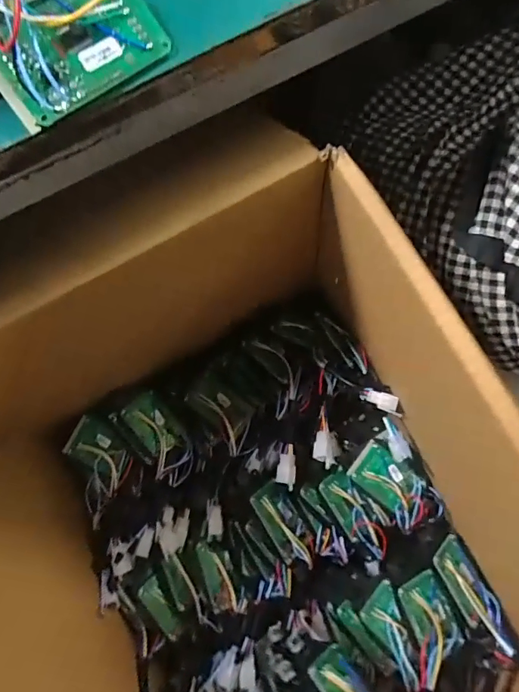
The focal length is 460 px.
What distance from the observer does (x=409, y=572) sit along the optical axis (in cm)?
54.7

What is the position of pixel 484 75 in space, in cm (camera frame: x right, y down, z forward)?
(23.4, -28.2, 45.3)

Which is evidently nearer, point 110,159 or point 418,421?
point 110,159

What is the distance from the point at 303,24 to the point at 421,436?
2.357 feet

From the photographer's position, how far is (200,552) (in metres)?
0.59

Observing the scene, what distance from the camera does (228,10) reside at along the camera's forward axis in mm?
539

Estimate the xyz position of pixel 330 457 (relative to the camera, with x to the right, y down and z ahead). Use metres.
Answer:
(0.079, 0.122, 0.526)

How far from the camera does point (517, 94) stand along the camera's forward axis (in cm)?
42.2

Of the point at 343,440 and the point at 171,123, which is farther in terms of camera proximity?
the point at 343,440

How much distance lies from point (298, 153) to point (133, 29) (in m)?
0.12

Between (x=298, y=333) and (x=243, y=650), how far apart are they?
360mm

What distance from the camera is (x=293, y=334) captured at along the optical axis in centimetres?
54.9

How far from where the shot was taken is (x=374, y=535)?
54.6 centimetres

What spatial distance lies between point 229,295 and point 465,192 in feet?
1.10

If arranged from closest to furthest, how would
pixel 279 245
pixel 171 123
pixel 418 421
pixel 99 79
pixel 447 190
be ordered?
pixel 99 79, pixel 171 123, pixel 447 190, pixel 279 245, pixel 418 421

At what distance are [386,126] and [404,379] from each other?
46.1cm

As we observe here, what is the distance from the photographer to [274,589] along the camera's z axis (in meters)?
0.56

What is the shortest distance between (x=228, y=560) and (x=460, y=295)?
0.41 metres

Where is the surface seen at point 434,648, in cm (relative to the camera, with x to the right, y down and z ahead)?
(17.9, 30.6, 49.8)

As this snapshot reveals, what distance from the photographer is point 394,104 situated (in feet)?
1.58

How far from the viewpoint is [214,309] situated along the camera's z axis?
644 mm

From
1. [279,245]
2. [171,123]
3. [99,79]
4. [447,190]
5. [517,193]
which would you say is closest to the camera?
[99,79]
